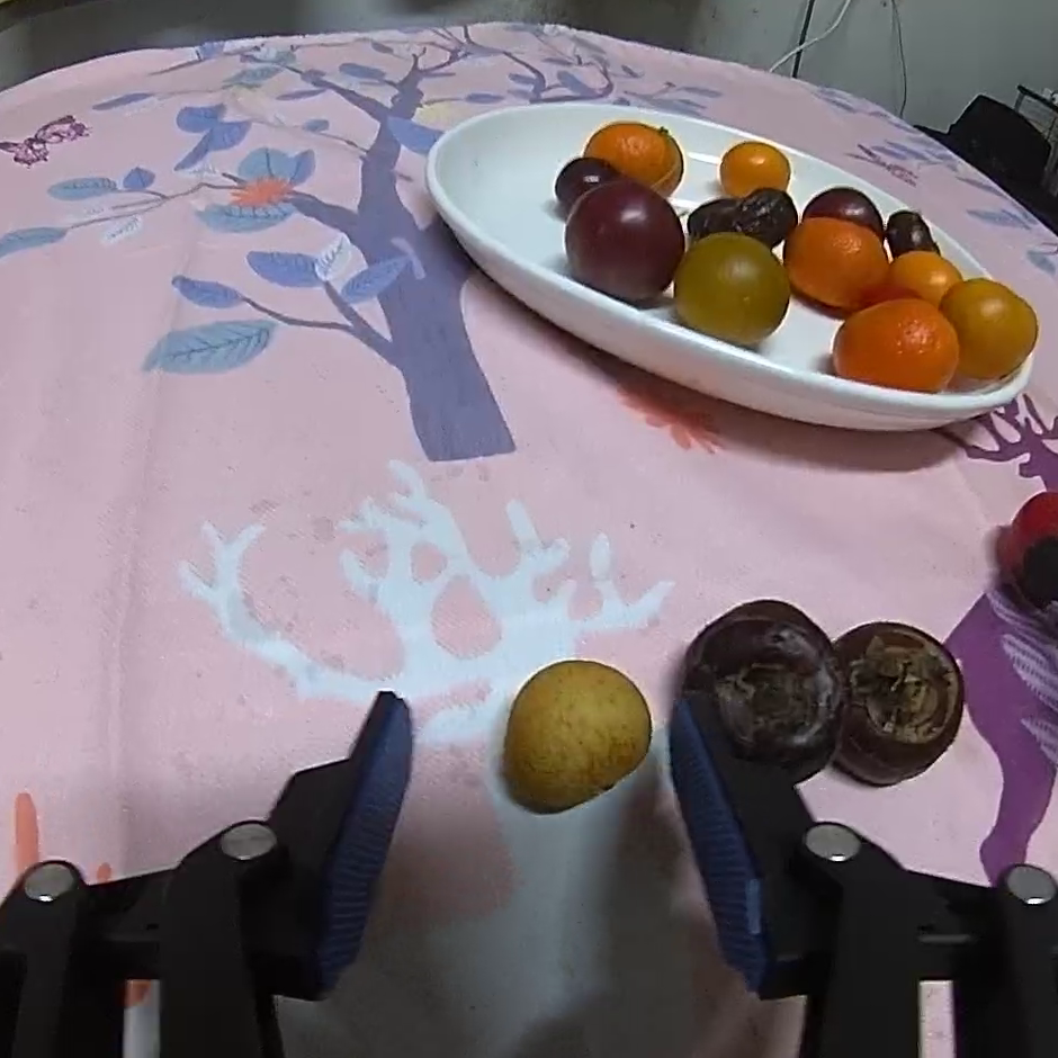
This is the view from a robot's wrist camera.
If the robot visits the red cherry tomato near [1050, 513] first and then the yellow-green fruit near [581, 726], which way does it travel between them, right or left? left
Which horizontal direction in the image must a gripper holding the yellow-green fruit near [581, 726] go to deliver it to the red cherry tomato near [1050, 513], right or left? right
